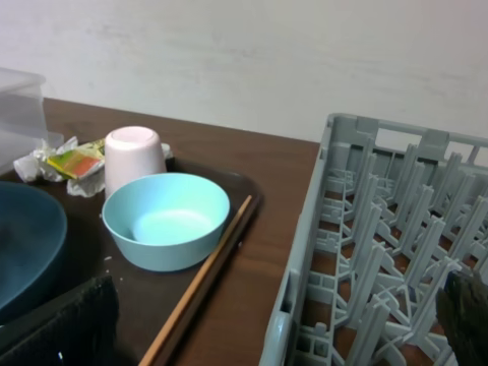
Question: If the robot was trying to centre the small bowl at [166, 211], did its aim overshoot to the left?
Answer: No

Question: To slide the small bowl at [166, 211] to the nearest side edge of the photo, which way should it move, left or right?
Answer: Left

